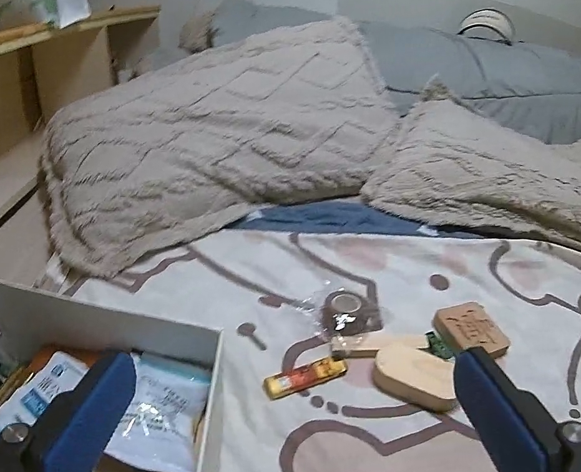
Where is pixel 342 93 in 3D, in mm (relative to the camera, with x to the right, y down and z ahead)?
(97, -265, 675)

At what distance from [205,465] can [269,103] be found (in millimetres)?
567

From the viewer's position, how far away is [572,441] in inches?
2.21

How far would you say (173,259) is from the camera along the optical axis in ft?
1.515

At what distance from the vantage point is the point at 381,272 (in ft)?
1.490

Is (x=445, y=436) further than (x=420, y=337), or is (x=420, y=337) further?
(x=420, y=337)

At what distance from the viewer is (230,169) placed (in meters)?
0.542

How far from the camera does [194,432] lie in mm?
221

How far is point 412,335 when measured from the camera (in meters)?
0.379

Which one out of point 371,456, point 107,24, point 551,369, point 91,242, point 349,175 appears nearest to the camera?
point 371,456

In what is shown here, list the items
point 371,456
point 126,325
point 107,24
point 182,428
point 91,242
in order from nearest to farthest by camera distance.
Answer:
point 182,428
point 126,325
point 371,456
point 91,242
point 107,24

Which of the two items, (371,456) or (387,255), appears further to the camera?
(387,255)

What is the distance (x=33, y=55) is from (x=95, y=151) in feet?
2.095

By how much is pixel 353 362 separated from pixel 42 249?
450 millimetres

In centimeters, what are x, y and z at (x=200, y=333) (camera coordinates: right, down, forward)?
(-6.0, 6.5, 24.4)

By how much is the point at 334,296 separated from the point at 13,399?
0.316 meters

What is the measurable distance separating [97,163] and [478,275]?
51.4cm

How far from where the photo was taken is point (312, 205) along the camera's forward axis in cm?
55.7

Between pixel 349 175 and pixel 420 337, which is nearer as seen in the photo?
pixel 420 337

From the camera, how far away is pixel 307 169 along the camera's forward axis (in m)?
0.607

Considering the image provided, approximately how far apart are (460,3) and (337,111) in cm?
71.6

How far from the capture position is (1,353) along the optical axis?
0.275 m

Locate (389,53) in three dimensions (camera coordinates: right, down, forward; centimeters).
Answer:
(22.4, -41.4, 78.4)
